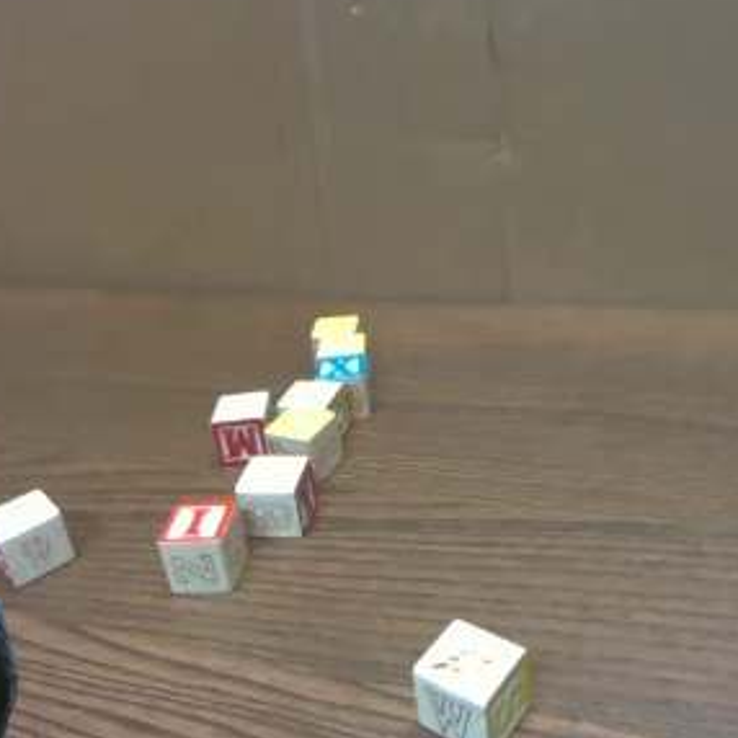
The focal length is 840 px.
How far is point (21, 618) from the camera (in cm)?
38.2
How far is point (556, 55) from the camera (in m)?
0.567
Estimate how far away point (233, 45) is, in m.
0.645
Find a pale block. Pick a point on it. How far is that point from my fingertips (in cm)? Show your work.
Where the fingertips would meet: pixel (408, 644), depth: about 9.5 cm
Pale block: pixel (202, 532), depth: about 37.6 cm
Ahead = object depth - fingertip depth = 37.6 - 9.5 = 28.1 cm
Right of the fingertips: about -9.3 cm
Down from the fingertips: about 5.3 cm
Total distance = sqrt(ahead^2 + right^2 + down^2) = sqrt(28.1^2 + (-9.3)^2 + 5.3^2) = 30.1 cm
